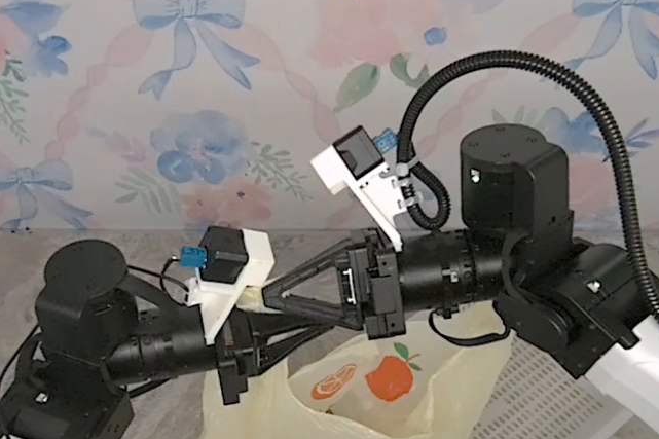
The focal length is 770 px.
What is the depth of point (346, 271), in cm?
56.5
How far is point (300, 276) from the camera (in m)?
0.580
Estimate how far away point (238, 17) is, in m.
0.993
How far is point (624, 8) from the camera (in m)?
0.983
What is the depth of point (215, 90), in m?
1.072
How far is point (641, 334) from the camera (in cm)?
48.7
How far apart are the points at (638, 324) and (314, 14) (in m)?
0.667
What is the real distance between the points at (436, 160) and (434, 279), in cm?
65.0
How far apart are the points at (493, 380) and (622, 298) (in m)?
0.271
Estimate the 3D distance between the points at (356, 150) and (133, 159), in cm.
68.6
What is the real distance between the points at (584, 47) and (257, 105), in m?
0.449
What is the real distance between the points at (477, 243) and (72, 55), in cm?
70.5
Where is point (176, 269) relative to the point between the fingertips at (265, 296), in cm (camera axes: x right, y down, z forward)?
-6.2, -1.8, -4.7
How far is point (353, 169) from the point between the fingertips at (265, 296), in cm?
11.8
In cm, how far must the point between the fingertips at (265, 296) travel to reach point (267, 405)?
12.5
